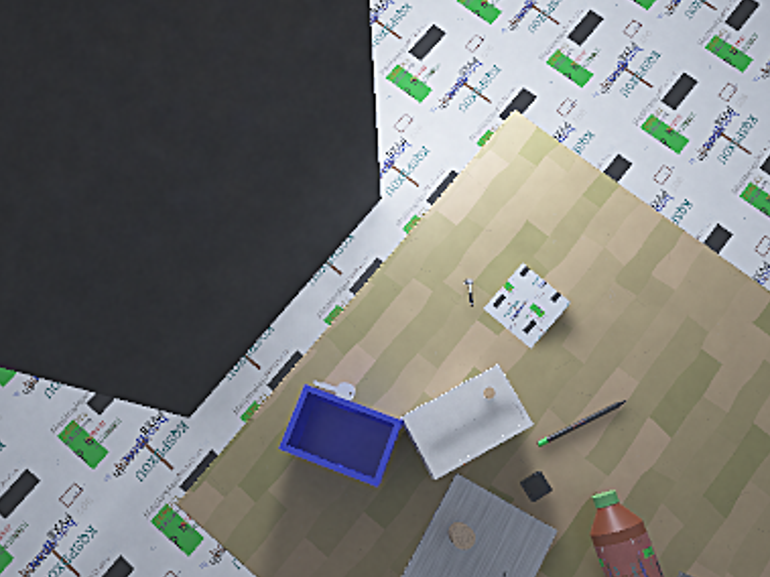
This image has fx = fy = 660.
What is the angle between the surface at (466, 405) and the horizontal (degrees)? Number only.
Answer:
0
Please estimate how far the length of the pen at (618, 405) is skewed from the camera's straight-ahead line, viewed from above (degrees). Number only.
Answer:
68
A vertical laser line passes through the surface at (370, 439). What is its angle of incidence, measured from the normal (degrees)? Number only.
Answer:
0
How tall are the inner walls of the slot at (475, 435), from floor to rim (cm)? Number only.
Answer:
0.3
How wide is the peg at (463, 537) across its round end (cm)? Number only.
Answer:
2.7
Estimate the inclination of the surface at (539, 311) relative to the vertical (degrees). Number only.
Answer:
75
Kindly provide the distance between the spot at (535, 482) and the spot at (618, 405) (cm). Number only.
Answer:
15.5
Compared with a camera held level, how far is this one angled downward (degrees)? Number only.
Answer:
74
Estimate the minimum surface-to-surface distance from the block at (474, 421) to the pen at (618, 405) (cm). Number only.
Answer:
2.4
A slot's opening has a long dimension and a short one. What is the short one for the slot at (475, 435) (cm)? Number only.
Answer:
3.4
